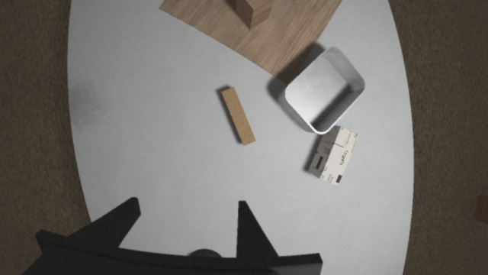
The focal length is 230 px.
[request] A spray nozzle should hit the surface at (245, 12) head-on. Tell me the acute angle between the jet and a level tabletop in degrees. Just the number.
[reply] 0
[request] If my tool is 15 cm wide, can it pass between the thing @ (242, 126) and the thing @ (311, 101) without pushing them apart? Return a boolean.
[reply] False
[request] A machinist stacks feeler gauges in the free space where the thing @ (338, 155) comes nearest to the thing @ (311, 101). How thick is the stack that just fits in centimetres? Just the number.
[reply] 1
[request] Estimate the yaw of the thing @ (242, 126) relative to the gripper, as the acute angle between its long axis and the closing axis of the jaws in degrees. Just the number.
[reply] 68
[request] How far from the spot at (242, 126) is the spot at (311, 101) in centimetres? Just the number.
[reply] 16
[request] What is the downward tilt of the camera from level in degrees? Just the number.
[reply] 85
